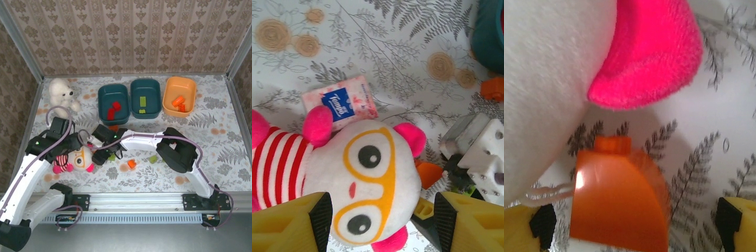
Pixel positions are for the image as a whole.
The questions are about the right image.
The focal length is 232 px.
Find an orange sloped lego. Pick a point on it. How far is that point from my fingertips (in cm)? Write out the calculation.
Where the fingertips would meet: pixel (636, 208), depth ≈ 9.3 cm
Orange sloped lego: pixel (620, 206), depth ≈ 7.3 cm
Ahead = object depth - fingertip depth = 7.3 - 9.3 = -2.0 cm
Right of the fingertips ≈ -0.5 cm
Down from the fingertips ≈ -0.8 cm
Distance = sqrt(ahead^2 + right^2 + down^2) = sqrt((-2.0)^2 + (-0.5)^2 + (-0.8)^2) = 2.2 cm
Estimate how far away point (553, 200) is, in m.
0.081
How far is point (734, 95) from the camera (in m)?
0.095
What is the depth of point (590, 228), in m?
0.074
